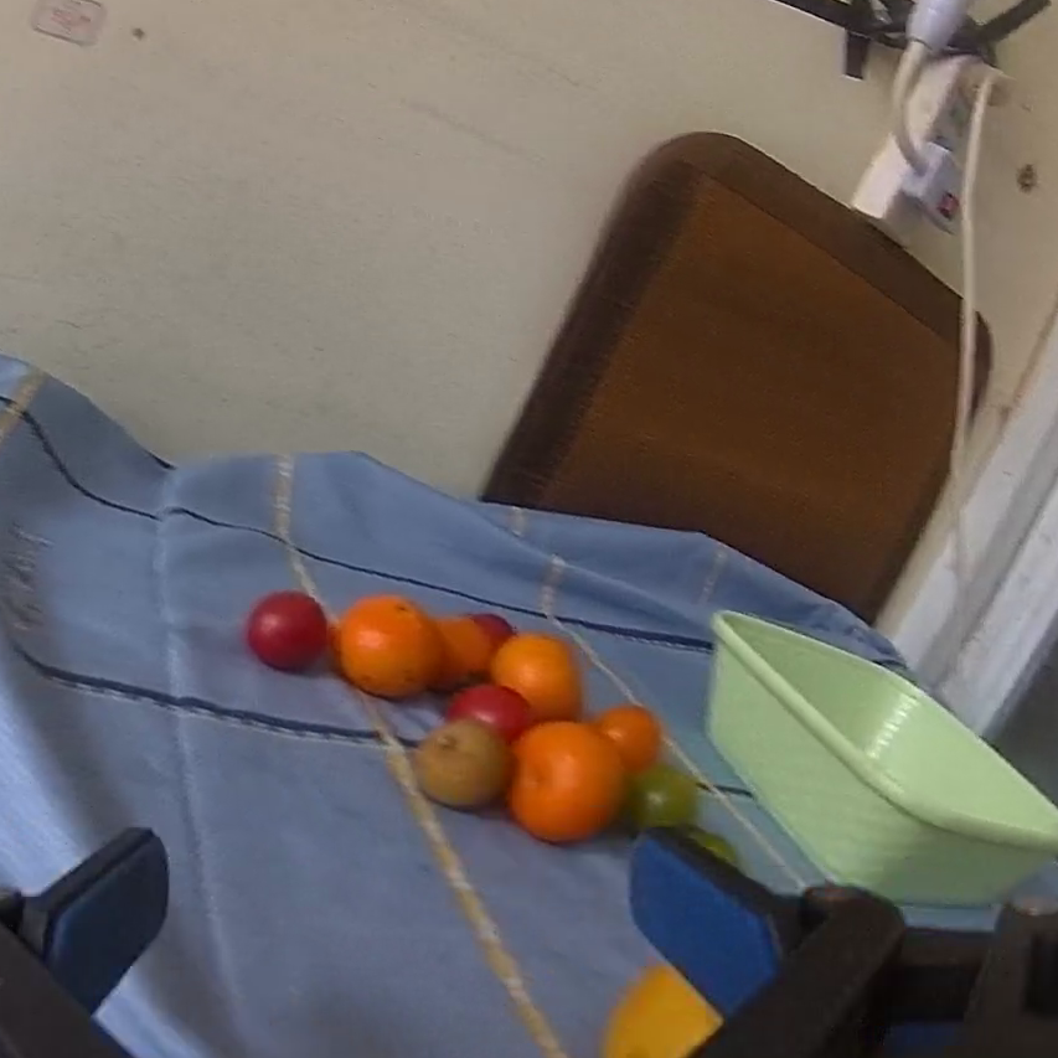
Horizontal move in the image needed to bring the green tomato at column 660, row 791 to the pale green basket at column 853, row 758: right.
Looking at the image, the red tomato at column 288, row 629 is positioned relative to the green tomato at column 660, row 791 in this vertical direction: up.
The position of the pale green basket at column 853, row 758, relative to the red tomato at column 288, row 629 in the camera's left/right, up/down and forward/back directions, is 20.6 centimeters right, 4.8 centimeters down and 0.3 centimeters forward.
